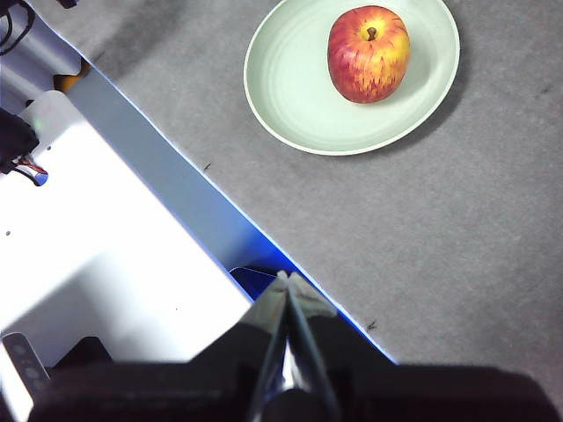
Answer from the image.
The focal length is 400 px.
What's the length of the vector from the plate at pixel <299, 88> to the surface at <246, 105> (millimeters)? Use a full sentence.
The plate at pixel <299, 88> and the surface at <246, 105> sit about 58 millimeters from each other.

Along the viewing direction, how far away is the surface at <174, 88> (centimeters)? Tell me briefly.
The surface at <174, 88> sits 44.2 centimeters from the camera.

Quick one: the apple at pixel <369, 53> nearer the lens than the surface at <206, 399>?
No.

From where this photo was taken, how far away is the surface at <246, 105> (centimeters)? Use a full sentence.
The camera sees the surface at <246, 105> at a depth of 41.5 centimeters.

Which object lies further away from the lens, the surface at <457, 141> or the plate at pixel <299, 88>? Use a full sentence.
In this photo, of the surface at <457, 141> and the plate at pixel <299, 88>, the more distant one is the plate at pixel <299, 88>.

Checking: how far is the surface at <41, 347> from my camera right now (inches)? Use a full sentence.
Looking through the camera, the surface at <41, 347> is about 15.1 inches away.

